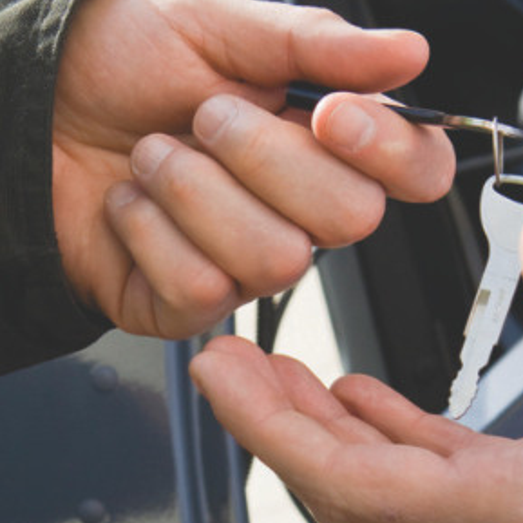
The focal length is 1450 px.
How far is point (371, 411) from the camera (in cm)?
43.0
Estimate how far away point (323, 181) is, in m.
0.402
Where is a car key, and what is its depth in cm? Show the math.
Pixel: (493, 283)
Opposite edges: (460, 417), (520, 176)
Size in the image = √((520 − 460)² + (417 − 176)²) = 248 px
True size ≈ 7.0 cm
Distance = focal length × true size ÷ size in the image = 1450 × 7.0 ÷ 248 = 40.9 cm
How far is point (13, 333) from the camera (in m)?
0.413
